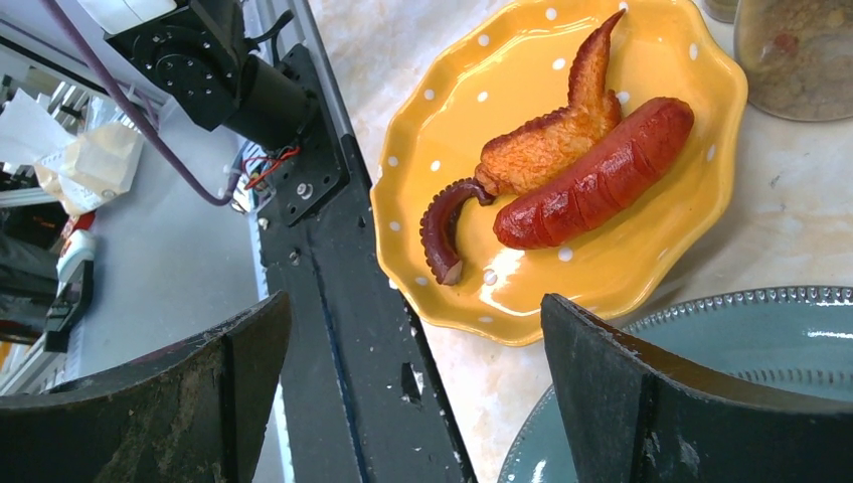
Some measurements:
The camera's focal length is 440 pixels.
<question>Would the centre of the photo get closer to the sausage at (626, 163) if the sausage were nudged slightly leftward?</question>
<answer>yes</answer>
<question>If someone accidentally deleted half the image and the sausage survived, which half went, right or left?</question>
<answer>left</answer>
